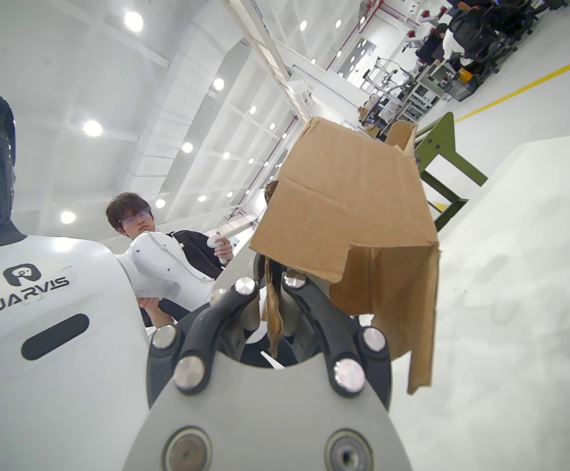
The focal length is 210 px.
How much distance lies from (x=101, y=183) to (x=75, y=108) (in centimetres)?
113.3

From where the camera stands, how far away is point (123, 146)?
2.94 meters

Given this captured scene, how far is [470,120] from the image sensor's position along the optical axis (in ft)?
8.06

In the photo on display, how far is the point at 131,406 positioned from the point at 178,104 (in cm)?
356.9

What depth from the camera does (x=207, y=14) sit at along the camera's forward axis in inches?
95.43

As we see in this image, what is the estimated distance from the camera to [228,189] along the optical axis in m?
5.87

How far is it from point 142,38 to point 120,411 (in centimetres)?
334.7

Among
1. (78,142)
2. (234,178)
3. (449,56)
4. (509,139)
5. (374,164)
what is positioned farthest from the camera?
(234,178)

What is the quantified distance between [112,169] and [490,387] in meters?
4.02

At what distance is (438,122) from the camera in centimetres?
55.1

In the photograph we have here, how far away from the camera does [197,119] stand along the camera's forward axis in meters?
3.54

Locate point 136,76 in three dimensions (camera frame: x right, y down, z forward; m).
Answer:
(-1.758, -1.812, 2.477)

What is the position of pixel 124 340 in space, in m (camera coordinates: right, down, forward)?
(-0.211, 0.155, 0.274)

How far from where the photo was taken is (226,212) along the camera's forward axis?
6.14m

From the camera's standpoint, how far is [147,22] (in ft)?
7.05

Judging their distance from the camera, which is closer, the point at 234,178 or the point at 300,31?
the point at 300,31

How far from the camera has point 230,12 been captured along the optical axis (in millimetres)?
2565

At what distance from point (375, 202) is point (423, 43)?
16.868 feet

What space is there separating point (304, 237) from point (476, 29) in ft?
15.07

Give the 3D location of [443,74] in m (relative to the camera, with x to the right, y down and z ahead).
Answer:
(2.808, -2.602, 3.427)

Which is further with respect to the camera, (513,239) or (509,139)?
(509,139)

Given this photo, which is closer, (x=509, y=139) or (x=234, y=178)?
(x=509, y=139)

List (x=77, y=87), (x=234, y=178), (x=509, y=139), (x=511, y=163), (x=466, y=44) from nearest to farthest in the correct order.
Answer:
(x=511, y=163) < (x=509, y=139) < (x=77, y=87) < (x=466, y=44) < (x=234, y=178)
